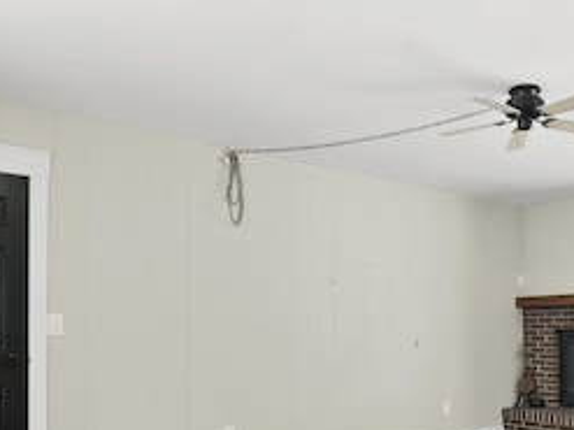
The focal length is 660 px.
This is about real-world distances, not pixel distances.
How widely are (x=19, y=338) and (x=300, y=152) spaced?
224 centimetres

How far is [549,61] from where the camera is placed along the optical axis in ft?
10.6

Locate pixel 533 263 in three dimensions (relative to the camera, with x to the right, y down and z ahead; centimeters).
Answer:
(255, 48, 650)

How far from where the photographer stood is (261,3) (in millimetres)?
2971

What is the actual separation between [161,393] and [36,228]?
4.19ft

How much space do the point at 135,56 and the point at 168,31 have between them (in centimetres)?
39

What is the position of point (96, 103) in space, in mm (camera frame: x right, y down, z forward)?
(-1046, -610, 4397)

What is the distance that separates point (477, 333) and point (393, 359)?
1.09 metres

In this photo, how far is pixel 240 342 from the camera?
498 cm

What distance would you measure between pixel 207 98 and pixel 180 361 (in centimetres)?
178

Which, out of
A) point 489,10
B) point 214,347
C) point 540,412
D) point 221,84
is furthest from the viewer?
point 540,412

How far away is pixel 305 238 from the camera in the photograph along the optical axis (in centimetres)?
539

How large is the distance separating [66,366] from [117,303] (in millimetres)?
495

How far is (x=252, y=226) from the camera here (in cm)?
518

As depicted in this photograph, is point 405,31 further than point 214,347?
No

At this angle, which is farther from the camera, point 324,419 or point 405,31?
point 324,419

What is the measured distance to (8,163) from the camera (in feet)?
14.5

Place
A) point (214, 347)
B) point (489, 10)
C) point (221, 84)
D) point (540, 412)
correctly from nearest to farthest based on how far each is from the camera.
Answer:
point (489, 10) < point (221, 84) < point (214, 347) < point (540, 412)

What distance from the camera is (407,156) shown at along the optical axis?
5.14m

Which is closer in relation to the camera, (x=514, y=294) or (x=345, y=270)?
(x=345, y=270)

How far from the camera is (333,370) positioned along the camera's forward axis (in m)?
5.36

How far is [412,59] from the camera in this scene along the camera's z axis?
3.36 m

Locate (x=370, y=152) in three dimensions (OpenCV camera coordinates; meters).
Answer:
(0.66, -0.45, 5.07)
